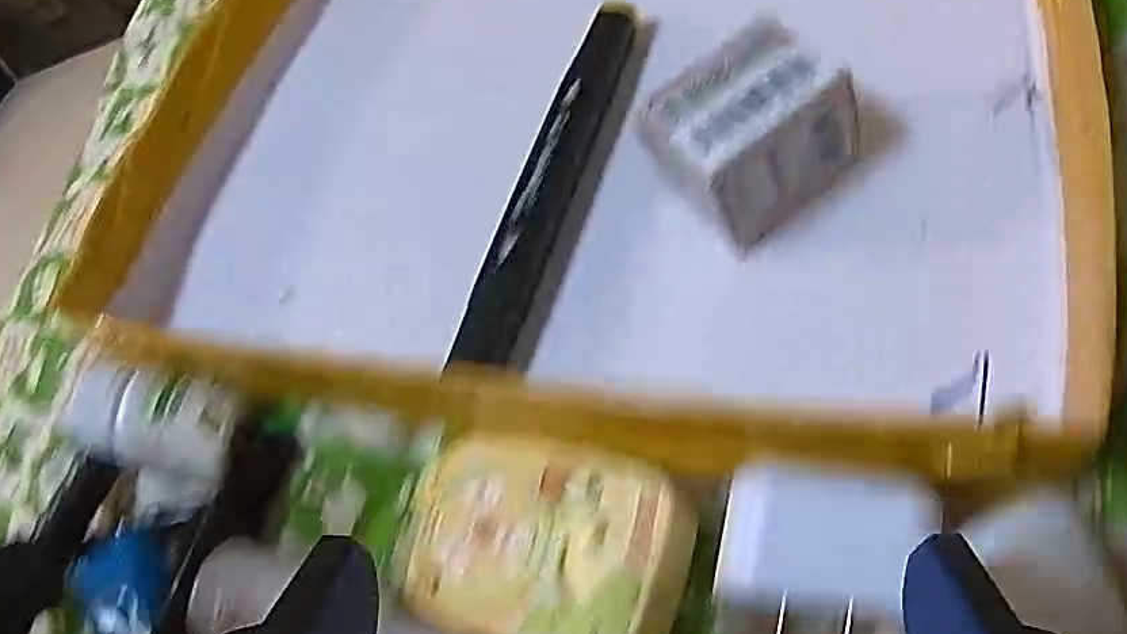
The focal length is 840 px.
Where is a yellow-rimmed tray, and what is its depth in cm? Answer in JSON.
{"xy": [614, 413], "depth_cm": 16.7}
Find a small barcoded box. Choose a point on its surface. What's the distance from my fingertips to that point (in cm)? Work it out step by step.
Where the fingertips would meet: at (639, 565), depth ≈ 12.9 cm
Small barcoded box: at (763, 129), depth ≈ 19.0 cm
Ahead = object depth − fingertip depth = 19.0 − 12.9 = 6.1 cm
Right of the fingertips ≈ 3.0 cm
Down from the fingertips ≈ -8.5 cm
Straight-line distance = √(ahead² + right² + down²) = √(6.1² + 3.0² + (-8.5)²) = 10.9 cm
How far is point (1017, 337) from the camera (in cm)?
18.4
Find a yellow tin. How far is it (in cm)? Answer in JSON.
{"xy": [550, 550], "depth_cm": 17.7}
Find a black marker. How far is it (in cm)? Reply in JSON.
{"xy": [550, 176], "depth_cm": 23.2}
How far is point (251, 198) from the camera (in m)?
0.294
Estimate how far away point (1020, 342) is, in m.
0.183
